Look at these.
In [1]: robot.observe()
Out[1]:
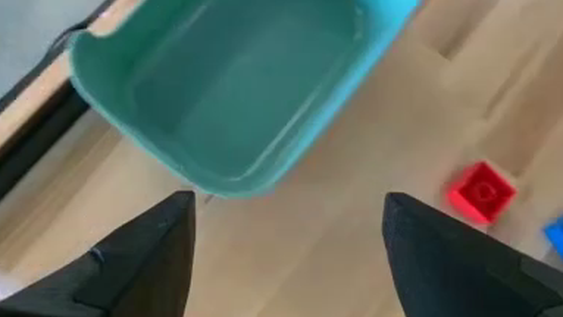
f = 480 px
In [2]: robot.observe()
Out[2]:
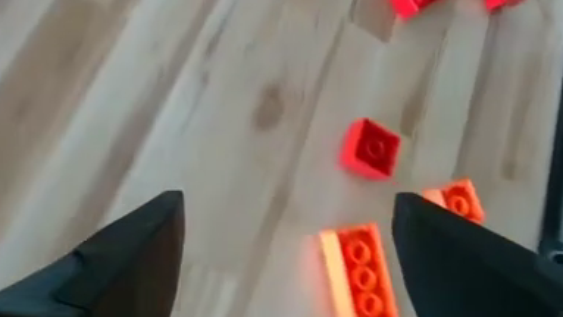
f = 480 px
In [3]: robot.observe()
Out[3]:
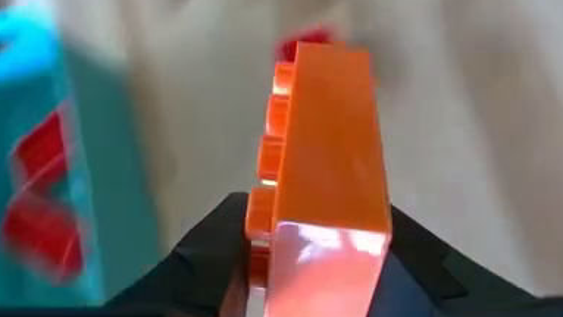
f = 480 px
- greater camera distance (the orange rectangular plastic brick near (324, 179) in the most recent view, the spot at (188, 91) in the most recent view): The spot at (188, 91) in the most recent view
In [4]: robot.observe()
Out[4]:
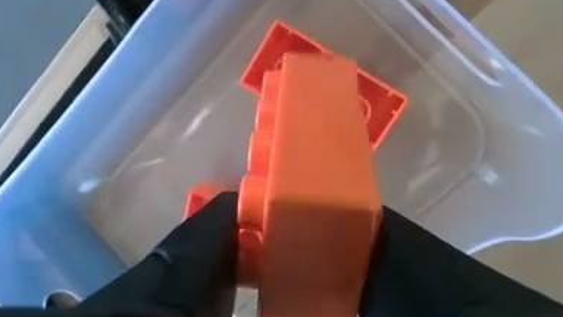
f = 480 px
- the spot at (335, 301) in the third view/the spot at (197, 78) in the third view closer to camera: The spot at (335, 301) in the third view
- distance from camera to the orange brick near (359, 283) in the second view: 296 mm
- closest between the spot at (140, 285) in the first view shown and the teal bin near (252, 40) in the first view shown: The spot at (140, 285) in the first view shown
